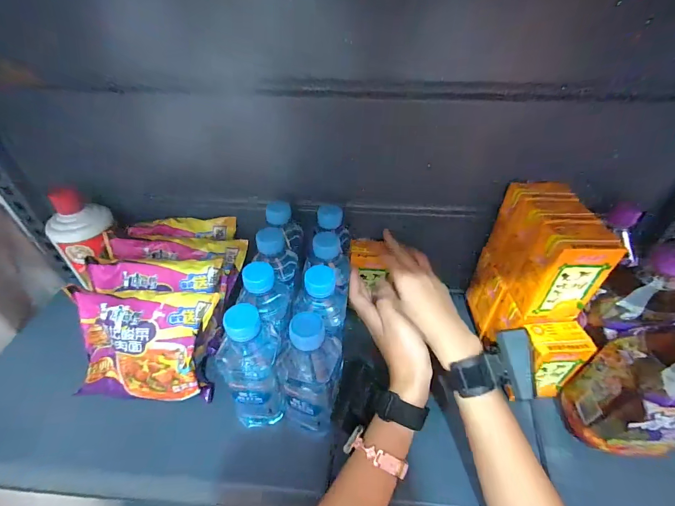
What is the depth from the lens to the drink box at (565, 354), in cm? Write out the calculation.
Opposite edges: (554, 322), (554, 396)
Physical size across the view ≈ 9.0 cm
Apparent size = 396 − 322 = 74 px
Focal length ≈ 340 px
Distance from the camera = focal length × physical size / apparent size = 340 × 9.0 / 74 = 41.4 cm
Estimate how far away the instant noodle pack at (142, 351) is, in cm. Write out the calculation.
Opposite edges: (67, 292), (217, 293)
Physical size across the view ≈ 18.0 cm
Apparent size = √((217 − 67)² + (293 − 292)²) = 150 px
Distance from the camera = focal length × physical size / apparent size = 340 × 18.0 / 150 = 40.8 cm
